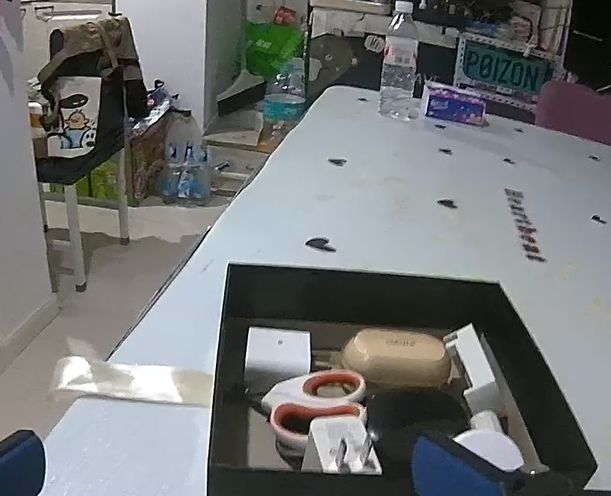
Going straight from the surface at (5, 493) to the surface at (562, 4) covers 2.30 meters.
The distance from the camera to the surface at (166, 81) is 2.26 meters.
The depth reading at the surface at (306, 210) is 0.62 meters.
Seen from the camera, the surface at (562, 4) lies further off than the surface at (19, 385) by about 0.59 meters.
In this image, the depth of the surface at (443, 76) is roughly 2.06 meters.
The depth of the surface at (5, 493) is 0.10 meters.
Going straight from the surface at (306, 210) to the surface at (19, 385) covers 1.06 meters.
